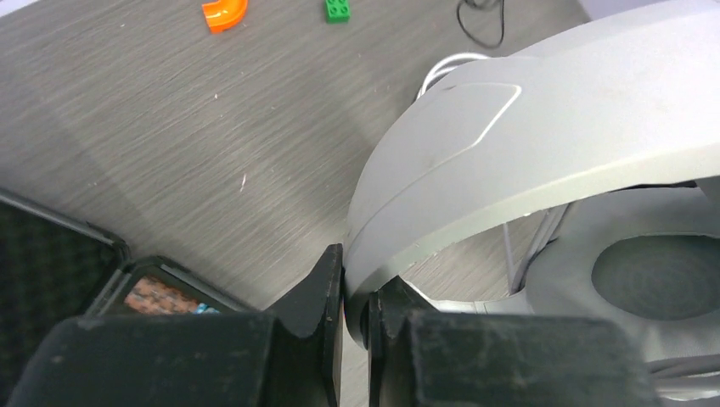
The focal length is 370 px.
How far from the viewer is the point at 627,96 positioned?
67 mm

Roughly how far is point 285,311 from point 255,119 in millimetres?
470

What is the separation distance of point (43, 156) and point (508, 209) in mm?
557

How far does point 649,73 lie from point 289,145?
18.79 inches

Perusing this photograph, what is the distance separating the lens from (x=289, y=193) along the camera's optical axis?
20.07 inches

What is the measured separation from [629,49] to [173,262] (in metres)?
0.484

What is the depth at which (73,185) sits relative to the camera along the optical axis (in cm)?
44.6

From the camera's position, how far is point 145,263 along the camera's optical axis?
0.413 m

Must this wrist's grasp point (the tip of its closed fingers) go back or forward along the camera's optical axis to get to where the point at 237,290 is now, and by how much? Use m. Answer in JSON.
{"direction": "forward", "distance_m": 0.333}

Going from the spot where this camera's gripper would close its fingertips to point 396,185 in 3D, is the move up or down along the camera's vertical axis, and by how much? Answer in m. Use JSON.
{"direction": "up", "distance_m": 0.023}

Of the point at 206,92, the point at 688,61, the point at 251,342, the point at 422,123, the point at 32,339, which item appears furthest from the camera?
the point at 206,92

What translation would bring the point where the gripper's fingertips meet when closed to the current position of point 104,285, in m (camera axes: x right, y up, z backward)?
(-0.275, -0.069, -0.246)

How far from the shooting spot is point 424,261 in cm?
55.1

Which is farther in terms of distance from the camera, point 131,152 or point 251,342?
point 131,152

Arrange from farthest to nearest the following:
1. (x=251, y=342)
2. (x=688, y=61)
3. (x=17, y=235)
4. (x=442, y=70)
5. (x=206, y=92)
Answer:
(x=442, y=70)
(x=206, y=92)
(x=17, y=235)
(x=688, y=61)
(x=251, y=342)

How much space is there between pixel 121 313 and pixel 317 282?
39.6cm

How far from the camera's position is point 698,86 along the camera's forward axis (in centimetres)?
6.3

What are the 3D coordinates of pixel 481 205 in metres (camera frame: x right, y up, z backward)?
(0.025, 0.000, -0.075)

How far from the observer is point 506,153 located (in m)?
0.075

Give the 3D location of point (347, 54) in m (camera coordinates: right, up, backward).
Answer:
(-0.018, 0.227, -0.548)

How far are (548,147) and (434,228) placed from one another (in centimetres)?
2.8

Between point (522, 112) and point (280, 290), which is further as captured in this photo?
point (280, 290)

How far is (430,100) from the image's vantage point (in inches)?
4.16

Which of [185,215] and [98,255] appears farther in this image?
[185,215]

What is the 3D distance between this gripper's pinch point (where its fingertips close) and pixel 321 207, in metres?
0.374

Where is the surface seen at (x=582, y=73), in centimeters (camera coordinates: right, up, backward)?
(4.5, 2.7, -7.4)

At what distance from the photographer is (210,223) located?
0.482m
